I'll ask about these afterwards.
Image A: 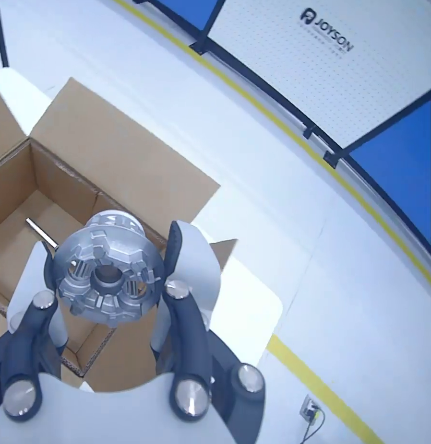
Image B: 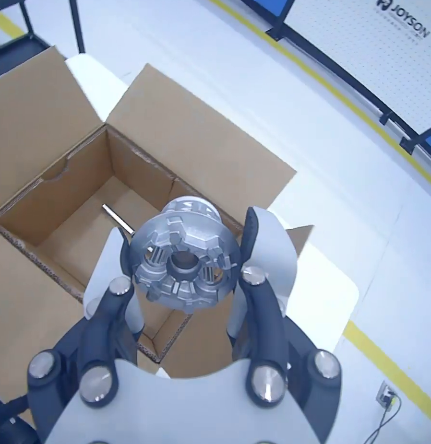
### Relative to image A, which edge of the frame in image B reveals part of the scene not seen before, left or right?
Left.

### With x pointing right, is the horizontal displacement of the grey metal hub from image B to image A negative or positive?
Negative.

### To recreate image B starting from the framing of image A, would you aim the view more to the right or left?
Left.

